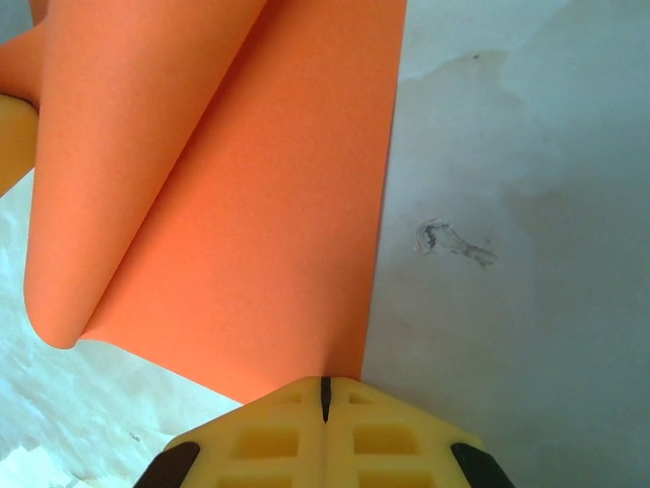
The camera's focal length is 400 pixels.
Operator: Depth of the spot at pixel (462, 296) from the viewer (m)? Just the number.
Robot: 0.073
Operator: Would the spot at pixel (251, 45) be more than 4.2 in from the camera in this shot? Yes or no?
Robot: no
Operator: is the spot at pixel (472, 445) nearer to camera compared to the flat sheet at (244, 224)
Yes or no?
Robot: yes
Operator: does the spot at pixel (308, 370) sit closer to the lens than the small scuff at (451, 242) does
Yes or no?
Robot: no
